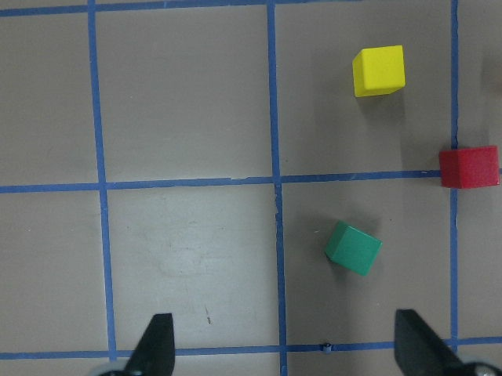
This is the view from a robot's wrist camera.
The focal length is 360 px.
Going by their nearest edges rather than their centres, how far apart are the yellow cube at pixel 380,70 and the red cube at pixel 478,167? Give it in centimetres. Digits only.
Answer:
10
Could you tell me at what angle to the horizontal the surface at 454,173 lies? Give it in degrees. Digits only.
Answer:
88
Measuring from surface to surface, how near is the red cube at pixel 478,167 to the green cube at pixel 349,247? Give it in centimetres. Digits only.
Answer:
12
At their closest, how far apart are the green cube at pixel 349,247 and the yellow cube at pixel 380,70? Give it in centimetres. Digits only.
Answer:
16
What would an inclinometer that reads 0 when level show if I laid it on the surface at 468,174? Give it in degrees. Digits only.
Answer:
4
